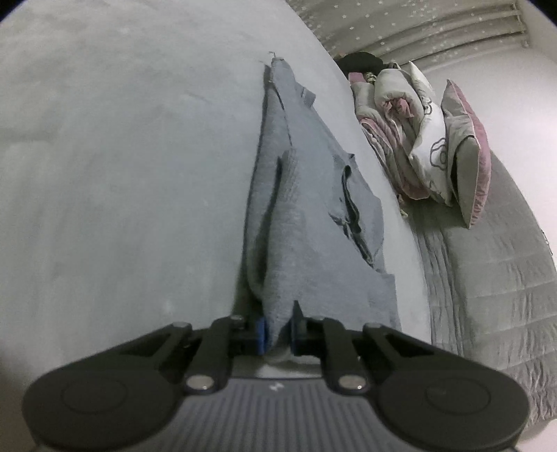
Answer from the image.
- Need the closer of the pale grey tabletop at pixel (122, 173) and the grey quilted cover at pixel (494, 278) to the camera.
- The pale grey tabletop
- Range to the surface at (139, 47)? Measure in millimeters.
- About 120 mm
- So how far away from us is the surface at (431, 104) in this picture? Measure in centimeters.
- About 79.7 cm
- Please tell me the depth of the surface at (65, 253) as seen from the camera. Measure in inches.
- About 2.8 in
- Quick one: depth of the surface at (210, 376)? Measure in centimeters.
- About 6.0 cm
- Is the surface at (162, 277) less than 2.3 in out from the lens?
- No
